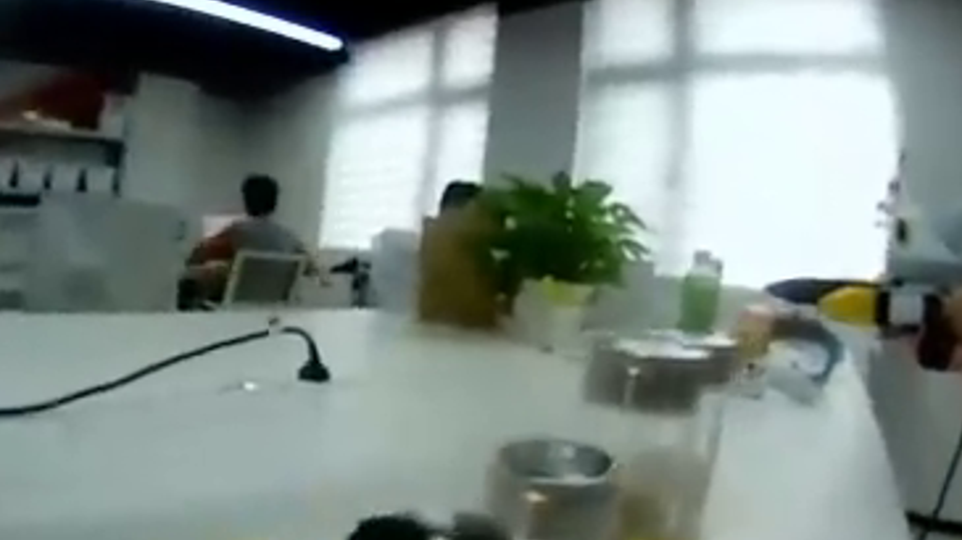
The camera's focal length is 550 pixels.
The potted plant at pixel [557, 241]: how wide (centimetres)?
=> 33.3 cm.
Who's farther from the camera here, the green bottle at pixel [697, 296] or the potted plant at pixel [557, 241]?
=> The potted plant.
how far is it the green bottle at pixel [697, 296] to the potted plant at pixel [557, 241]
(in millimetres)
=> 328 mm.
